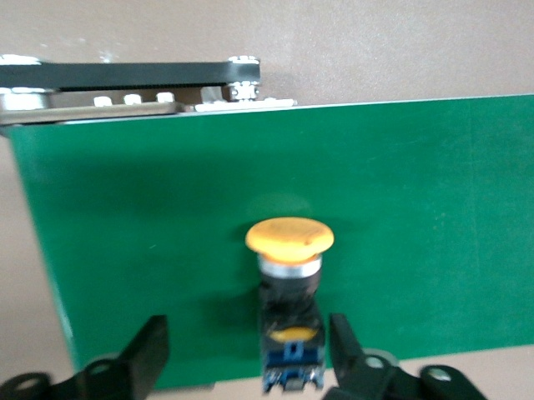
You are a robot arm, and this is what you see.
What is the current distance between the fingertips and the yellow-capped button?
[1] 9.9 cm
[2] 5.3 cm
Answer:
2
